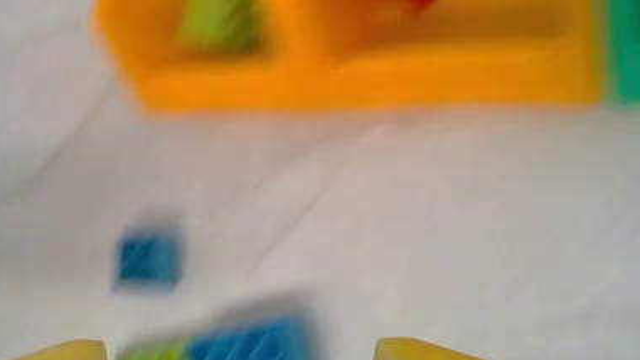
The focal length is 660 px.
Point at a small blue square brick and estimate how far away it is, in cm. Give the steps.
Position in the image: (147, 254)
Opposite edges: (120, 259), (179, 259)
Apparent span = 179 − 120 = 59 px
True span ≈ 3.5 cm
Distance = focal length × true span / apparent span = 660 × 3.5 / 59 = 39.2 cm
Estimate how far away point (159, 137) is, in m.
0.421
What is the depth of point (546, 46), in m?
0.252
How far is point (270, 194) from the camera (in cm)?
36.4
